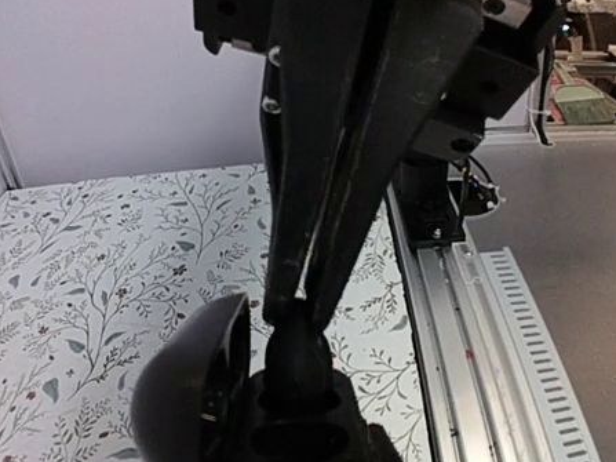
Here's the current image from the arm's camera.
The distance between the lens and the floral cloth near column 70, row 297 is 52 cm.
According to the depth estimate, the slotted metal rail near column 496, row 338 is 42 cm from the camera.
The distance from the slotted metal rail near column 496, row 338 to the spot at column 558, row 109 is 61 cm.
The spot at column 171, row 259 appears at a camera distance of 57 cm.
